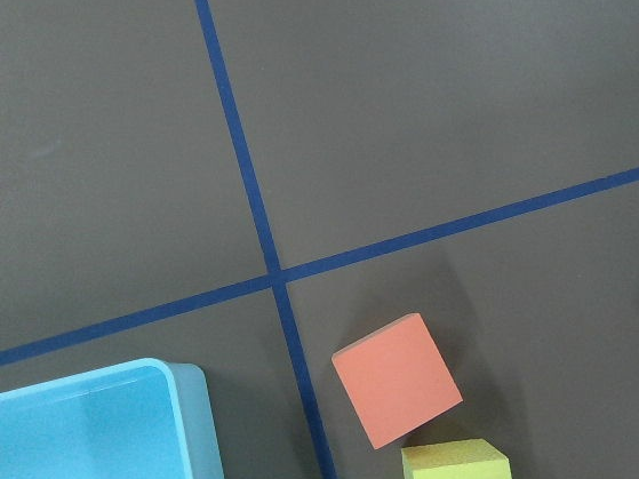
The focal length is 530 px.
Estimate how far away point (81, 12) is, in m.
0.420
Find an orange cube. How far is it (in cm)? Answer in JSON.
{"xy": [397, 380], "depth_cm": 33.0}
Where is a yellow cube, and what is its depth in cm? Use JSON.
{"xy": [463, 470], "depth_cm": 32.3}
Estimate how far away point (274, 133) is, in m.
0.412
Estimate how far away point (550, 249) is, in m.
0.409
